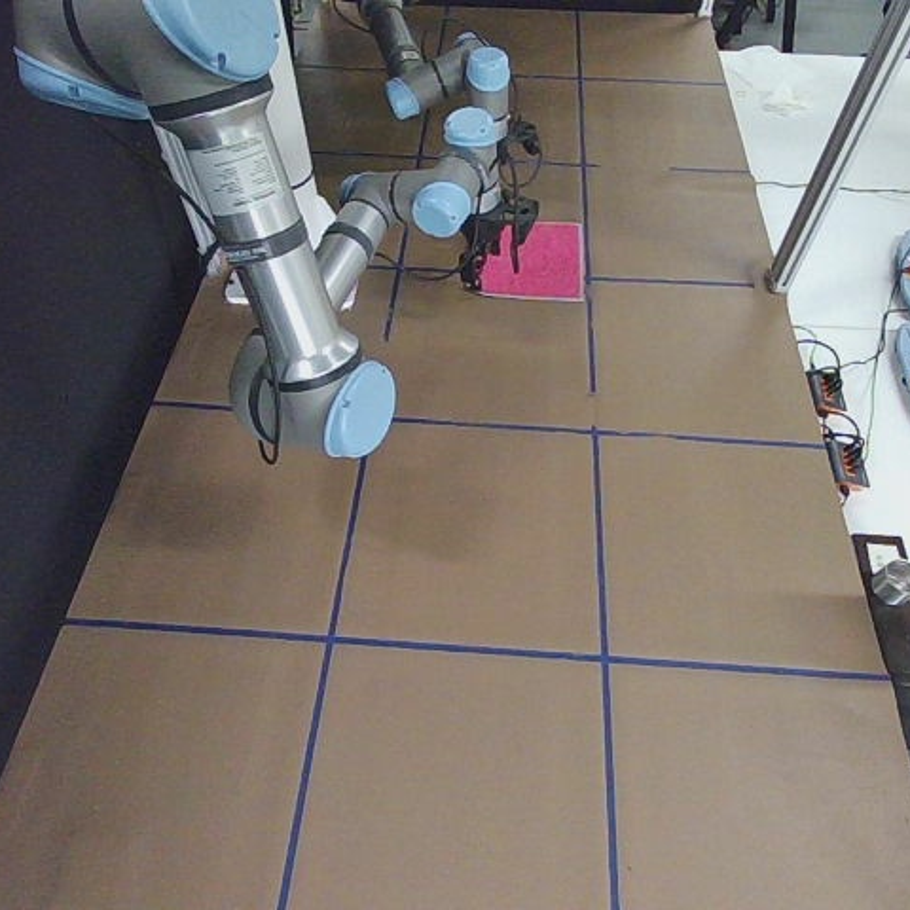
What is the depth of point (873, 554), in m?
1.140
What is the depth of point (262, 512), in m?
1.146
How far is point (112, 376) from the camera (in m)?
1.301
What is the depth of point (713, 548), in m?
1.112
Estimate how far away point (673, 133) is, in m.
1.781
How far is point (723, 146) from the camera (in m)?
1.754
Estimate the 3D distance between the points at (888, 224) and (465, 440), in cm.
128.2
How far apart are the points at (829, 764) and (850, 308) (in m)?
1.043
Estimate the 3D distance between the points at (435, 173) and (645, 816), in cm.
91.7
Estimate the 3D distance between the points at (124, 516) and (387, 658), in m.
0.500
